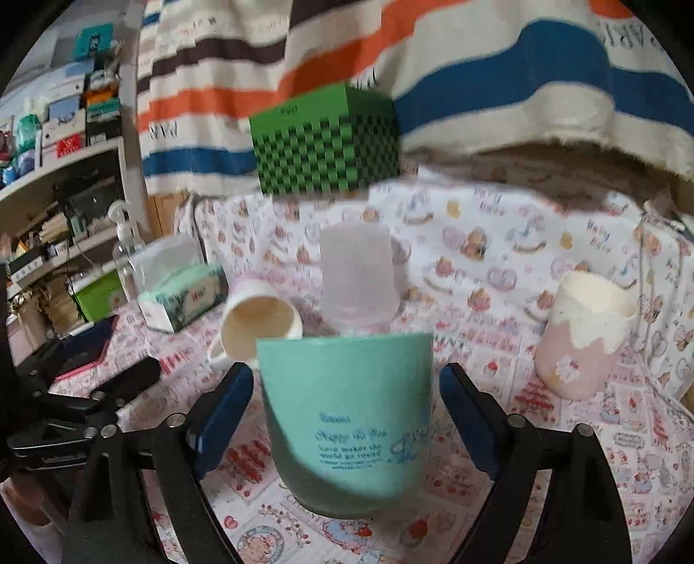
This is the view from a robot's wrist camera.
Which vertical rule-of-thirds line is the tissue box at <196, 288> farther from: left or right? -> right
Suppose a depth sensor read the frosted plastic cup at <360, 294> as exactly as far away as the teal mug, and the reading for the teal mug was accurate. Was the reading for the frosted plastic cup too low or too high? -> too low
